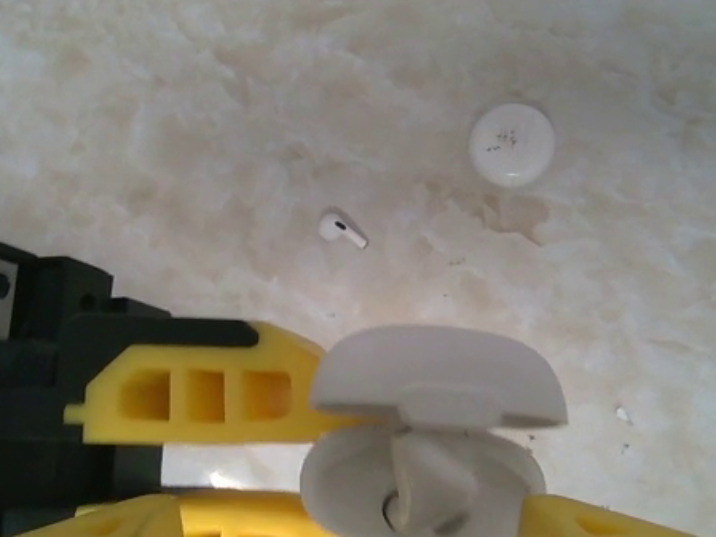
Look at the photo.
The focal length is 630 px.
After a vertical flip of this frame, where would the flat round white disc appear: right or left? Answer: right
Where would you grab the charging case @ [491, 502], its right or left side, to pull it out toward the nearest side edge of the image? Answer: right
In top-left-origin pixel coordinates, would checking whether the y of the lid exceeds the y of the flat round white disc return true? Answer: yes
To reach the flat round white disc from the image centre, should the gripper move away from or towards the image's left edge? Answer: away from
Would the NumPy slice img[:, :img.shape[1] // 2] include the part of the charging case @ [491, 502]? Answer: no
